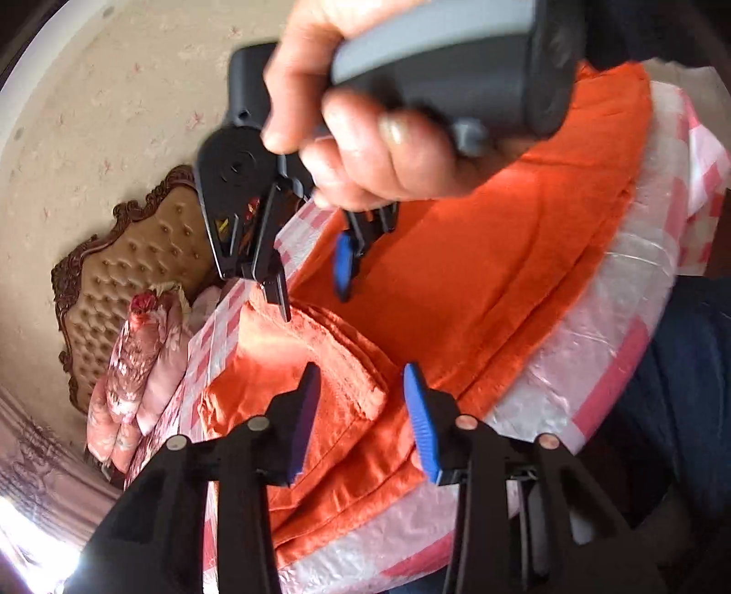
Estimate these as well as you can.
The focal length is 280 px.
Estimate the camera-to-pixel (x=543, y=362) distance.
11.0 cm
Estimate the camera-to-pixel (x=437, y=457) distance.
6.1 cm
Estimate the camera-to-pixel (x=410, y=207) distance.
24.5 cm
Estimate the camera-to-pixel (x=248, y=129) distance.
9.8 cm
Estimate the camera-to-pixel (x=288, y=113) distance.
7.5 cm
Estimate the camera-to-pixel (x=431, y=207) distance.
22.8 cm
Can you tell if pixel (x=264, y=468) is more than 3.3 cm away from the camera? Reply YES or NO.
YES
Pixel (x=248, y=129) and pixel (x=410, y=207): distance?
17.3 cm
